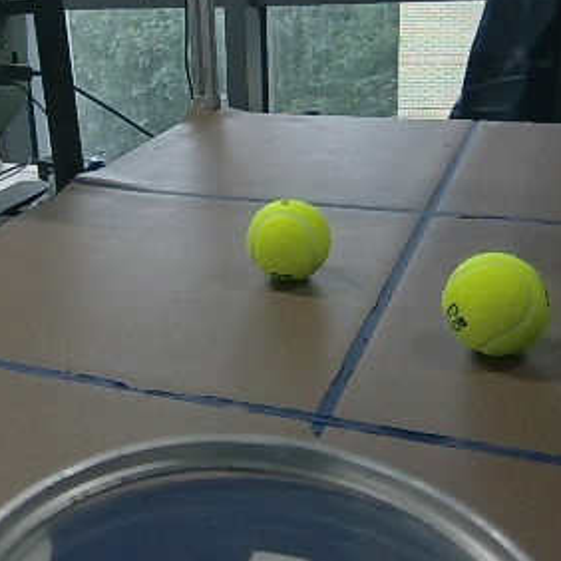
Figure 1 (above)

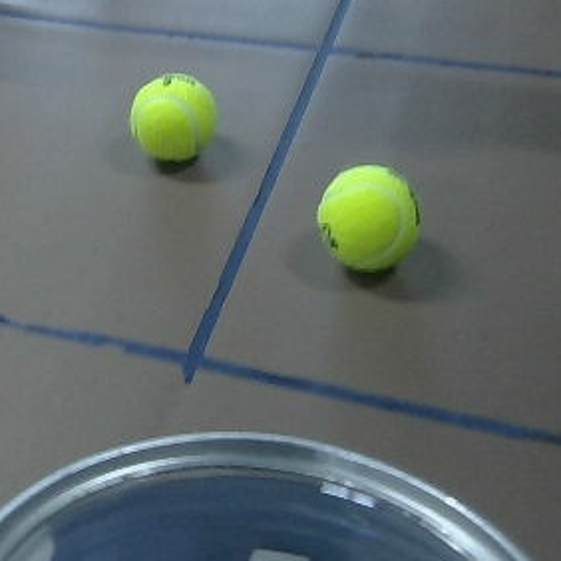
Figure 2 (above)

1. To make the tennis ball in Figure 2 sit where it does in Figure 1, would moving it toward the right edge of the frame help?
Yes
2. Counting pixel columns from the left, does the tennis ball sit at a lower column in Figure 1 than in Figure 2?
No
